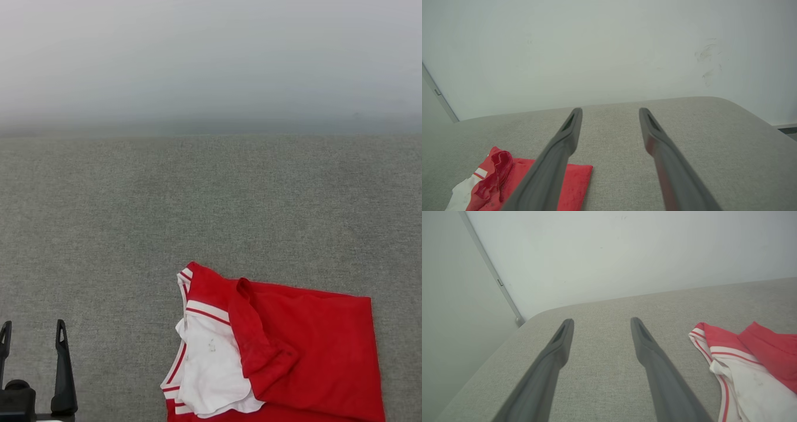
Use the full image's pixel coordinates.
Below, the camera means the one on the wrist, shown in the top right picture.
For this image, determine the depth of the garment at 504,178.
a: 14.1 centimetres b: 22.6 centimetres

b

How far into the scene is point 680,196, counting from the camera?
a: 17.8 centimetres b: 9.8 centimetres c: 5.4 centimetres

c

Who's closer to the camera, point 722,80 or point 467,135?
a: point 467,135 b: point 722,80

a

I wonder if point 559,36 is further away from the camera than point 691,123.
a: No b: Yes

b

